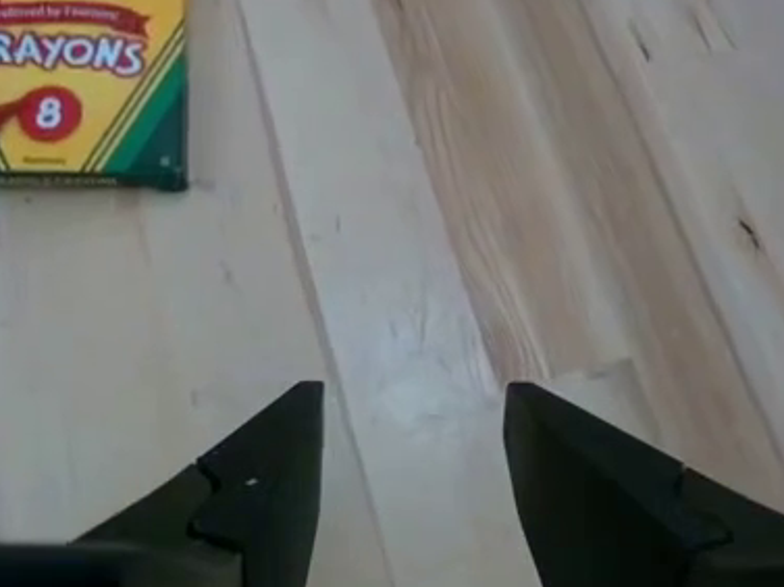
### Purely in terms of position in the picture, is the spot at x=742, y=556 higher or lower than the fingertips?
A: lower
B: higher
A

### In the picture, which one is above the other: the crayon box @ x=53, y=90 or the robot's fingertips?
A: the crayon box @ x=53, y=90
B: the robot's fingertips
A

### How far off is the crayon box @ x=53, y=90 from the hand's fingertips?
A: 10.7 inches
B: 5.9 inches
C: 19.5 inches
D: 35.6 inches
B

